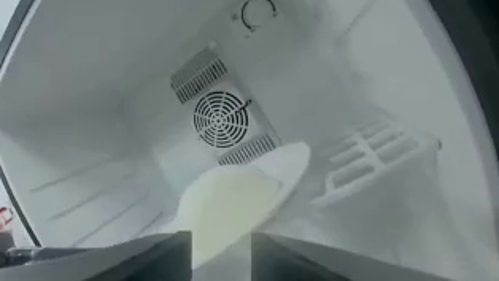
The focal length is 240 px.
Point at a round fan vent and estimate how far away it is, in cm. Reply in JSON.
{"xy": [220, 113], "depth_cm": 32.1}
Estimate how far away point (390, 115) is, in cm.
18.1
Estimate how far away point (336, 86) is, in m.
0.273
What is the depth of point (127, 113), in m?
0.394
